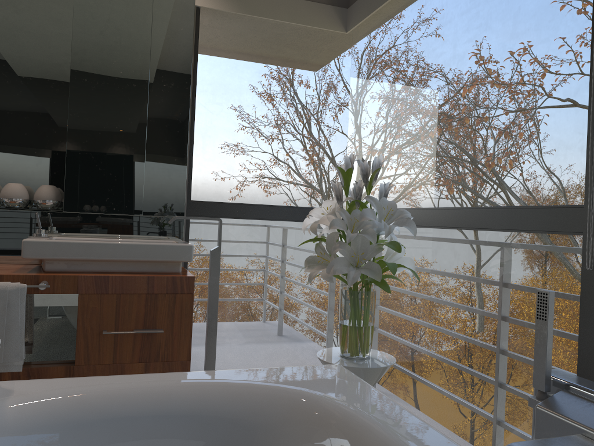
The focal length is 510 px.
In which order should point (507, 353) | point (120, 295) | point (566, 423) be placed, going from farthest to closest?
point (507, 353) > point (120, 295) > point (566, 423)

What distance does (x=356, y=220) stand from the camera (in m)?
1.90

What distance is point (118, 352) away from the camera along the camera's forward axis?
233cm

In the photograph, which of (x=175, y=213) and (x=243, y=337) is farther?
(x=243, y=337)

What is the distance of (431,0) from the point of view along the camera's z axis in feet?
15.5

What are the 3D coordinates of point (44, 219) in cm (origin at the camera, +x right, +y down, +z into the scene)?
(-130, 1, 265)

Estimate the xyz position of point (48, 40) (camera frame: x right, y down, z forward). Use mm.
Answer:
(-1376, -981, 2847)

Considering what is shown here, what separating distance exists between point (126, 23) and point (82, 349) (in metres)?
1.69

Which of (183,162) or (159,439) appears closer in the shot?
(159,439)

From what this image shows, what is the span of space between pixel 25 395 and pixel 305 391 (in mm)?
745

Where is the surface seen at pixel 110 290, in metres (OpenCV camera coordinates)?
(-0.84, 0.33, 2.32)

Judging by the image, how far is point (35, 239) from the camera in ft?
7.48

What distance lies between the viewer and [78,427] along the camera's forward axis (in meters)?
1.33

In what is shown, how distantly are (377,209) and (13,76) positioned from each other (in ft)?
7.13

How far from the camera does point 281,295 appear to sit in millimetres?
8896

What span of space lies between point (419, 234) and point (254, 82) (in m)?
2.60

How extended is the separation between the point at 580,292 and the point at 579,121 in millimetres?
2104

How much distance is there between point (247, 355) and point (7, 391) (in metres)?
6.65

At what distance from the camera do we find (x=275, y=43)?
29.3ft

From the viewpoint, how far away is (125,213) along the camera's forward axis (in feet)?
9.07

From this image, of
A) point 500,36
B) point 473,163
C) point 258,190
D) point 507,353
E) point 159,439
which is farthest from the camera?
point 473,163

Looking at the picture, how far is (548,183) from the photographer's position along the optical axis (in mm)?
3396
